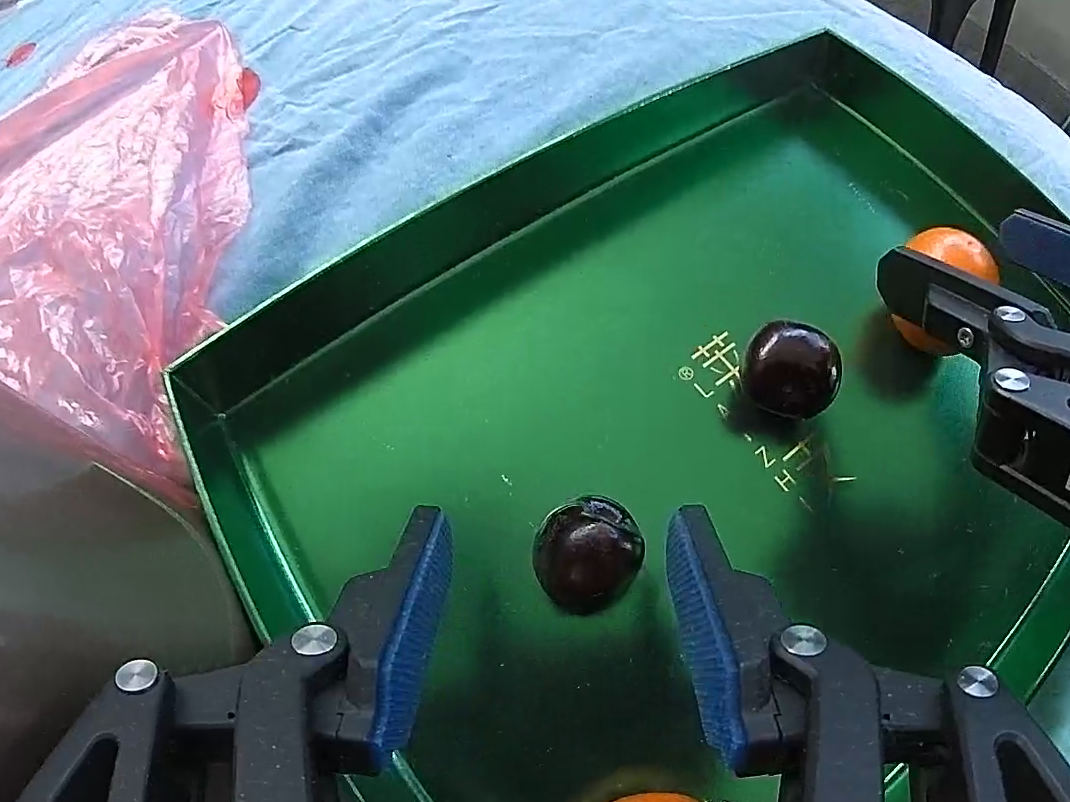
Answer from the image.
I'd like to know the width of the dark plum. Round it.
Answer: about 3 centimetres
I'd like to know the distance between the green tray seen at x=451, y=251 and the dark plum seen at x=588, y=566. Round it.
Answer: about 11 centimetres
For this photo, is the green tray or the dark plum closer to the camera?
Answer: the dark plum
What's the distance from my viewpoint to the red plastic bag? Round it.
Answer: about 21 centimetres
